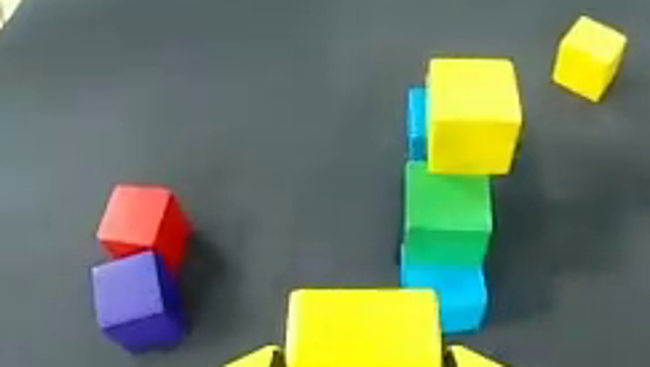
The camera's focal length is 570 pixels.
> Estimate the yellow cube located at (469, 89)'s real width, not how big it looks in the image. Answer in a sentence.
From the image, the width of the yellow cube located at (469, 89) is estimated at 1.2 inches.
